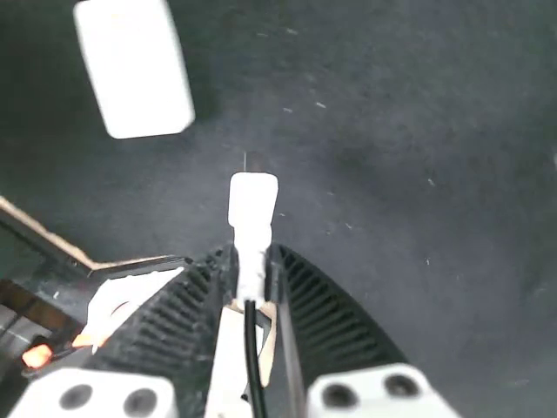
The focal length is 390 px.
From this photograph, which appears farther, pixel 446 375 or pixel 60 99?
pixel 446 375

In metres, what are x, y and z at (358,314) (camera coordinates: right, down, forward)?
(0.021, 0.027, 0.097)

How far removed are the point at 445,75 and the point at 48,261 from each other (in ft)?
0.70

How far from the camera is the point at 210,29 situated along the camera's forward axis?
15.1 centimetres

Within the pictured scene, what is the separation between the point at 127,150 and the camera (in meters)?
0.18

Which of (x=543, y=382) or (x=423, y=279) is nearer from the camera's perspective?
(x=423, y=279)

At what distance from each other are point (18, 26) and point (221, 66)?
81mm

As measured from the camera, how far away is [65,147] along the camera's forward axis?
181 mm

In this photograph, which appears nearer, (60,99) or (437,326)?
(60,99)

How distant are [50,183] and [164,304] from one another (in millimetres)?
127

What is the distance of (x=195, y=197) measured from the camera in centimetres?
18.9

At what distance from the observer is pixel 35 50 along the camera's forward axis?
0.16 m

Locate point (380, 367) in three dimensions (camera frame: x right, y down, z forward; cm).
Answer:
(2.2, 3.3, 8.0)

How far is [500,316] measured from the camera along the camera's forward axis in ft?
0.70

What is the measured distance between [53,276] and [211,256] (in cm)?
14.4

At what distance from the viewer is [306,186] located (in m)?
0.18

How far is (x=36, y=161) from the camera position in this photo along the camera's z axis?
0.18m

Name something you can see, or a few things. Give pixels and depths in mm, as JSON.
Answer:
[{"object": "blurred white oblong block", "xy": [135, 70], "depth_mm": 136}, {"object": "small white two-prong plug", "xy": [253, 205], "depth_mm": 127}]
